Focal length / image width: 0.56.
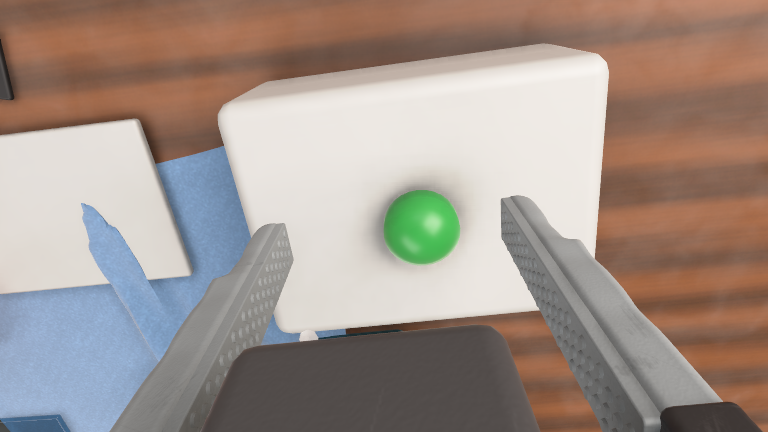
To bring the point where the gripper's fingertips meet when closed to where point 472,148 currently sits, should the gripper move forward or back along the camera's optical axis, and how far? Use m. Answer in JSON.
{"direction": "forward", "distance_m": 0.057}

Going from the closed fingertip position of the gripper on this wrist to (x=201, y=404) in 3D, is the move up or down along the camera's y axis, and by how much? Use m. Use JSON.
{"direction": "down", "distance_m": 0.034}

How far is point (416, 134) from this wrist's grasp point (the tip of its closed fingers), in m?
0.073

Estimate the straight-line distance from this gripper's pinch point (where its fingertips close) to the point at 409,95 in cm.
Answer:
8.0

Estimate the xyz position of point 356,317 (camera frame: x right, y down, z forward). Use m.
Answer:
(-0.017, 0.063, 0.272)

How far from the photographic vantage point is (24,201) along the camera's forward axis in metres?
0.333

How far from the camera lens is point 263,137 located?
0.740 feet

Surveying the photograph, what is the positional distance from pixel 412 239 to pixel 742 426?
0.157 m

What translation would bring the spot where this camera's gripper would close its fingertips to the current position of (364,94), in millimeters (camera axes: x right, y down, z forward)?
(-13, -65, 49)

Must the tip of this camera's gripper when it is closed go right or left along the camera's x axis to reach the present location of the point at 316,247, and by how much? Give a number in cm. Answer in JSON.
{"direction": "left", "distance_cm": 4.2}

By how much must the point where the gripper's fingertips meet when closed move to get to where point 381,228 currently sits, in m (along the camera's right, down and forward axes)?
(-0.005, 0.002, 0.077)

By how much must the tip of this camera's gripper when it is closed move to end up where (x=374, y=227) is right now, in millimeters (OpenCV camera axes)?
(-9, 1, 77)

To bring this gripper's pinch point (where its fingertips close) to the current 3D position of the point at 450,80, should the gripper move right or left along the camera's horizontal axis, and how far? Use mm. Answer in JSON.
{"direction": "right", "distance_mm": 29}

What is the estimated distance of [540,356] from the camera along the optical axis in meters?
0.398

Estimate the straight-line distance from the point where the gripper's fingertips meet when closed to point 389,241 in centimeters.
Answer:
6.0

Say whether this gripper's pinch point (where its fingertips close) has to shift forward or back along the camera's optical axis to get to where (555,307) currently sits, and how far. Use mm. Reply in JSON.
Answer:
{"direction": "back", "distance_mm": 58}

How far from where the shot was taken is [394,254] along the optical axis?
233 mm

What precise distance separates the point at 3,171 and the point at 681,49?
1.579ft

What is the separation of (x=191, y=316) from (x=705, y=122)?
347 millimetres

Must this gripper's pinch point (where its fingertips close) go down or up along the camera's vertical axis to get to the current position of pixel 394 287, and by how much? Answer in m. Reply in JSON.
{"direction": "down", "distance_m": 0.037}
